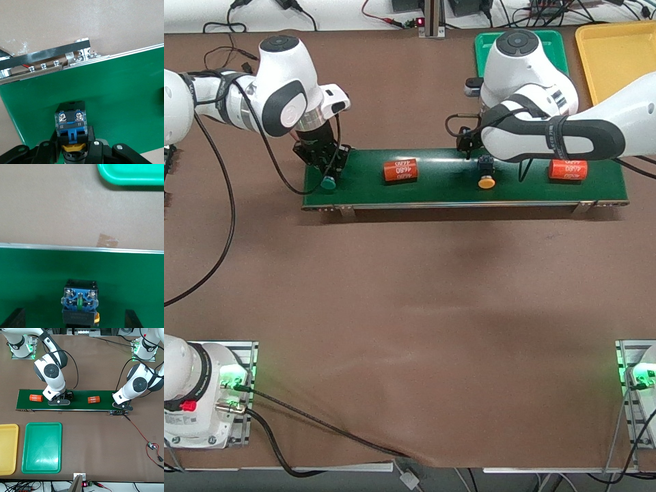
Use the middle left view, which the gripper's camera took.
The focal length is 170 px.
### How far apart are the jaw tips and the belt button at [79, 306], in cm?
2.0 cm.

